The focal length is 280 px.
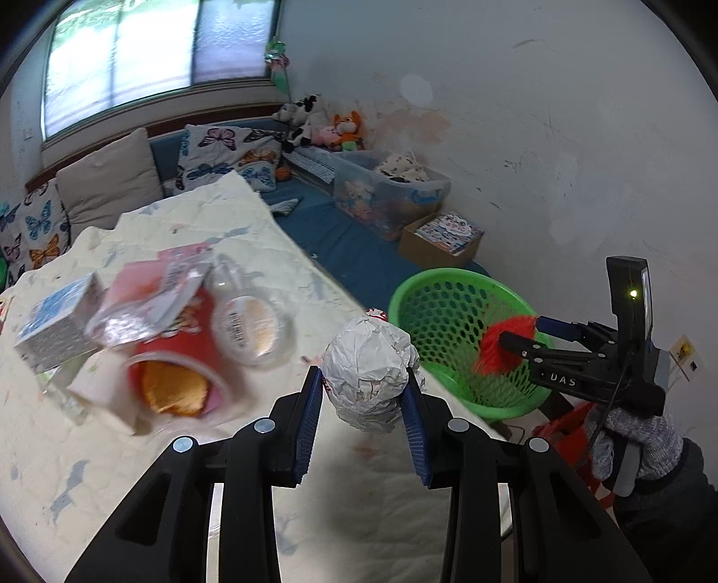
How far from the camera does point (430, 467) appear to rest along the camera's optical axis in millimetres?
63

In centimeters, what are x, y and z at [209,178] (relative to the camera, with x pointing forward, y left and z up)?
(116.8, 76.6, 65.6)

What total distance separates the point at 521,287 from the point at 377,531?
972 millimetres

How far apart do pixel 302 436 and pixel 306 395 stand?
21 millimetres

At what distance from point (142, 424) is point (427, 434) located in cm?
22.5

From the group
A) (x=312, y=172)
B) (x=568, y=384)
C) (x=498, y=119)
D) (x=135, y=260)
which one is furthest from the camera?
(x=312, y=172)

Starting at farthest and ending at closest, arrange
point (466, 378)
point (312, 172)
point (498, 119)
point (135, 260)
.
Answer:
point (312, 172) → point (498, 119) → point (466, 378) → point (135, 260)

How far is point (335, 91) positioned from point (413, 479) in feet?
5.650

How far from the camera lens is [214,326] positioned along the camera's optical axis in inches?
8.00

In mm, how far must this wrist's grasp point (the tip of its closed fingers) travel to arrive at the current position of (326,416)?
101

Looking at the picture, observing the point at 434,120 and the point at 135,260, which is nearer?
the point at 135,260

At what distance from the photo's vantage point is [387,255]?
3.046 ft

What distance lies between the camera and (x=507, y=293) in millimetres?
426

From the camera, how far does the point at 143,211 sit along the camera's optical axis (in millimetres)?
400

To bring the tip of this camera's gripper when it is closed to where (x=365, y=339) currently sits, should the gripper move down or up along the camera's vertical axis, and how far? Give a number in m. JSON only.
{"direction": "up", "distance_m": 0.021}

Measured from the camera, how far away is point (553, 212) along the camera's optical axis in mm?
690

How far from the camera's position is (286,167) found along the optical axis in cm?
146.9

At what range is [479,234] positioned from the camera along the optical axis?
0.911m

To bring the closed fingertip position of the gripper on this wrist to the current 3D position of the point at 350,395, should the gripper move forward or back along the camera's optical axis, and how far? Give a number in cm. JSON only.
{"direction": "back", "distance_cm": 2.9}

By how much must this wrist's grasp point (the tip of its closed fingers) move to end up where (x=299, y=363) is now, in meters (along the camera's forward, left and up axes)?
(0.113, 0.053, -0.019)

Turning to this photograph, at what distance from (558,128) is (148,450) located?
1.110 m

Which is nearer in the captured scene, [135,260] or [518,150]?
[135,260]

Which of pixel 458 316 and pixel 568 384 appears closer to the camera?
pixel 568 384

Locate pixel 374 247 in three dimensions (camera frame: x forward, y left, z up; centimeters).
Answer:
(95.9, -5.7, 20.4)

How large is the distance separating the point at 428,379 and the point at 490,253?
2.852 feet

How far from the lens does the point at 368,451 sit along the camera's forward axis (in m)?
0.193

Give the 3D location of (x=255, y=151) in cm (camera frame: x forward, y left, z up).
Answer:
(126.8, 55.9, 83.9)
